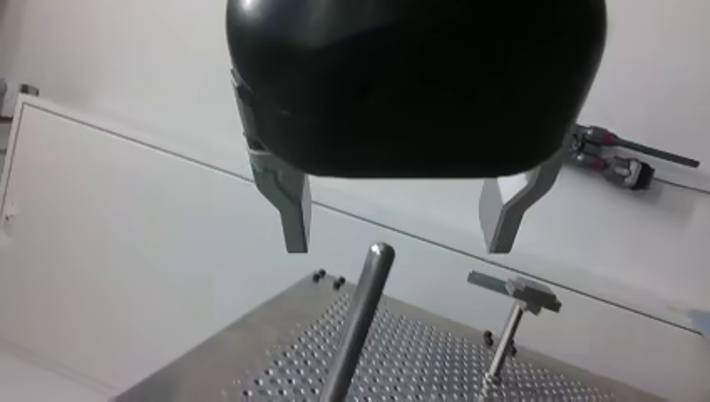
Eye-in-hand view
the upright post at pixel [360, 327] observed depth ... 22 cm.
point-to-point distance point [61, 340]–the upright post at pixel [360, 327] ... 144 cm.
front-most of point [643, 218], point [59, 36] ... Point [643, 218].
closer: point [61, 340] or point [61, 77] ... Point [61, 340].
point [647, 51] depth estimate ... 124 cm.
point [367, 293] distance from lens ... 22 cm.
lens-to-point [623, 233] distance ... 130 cm.
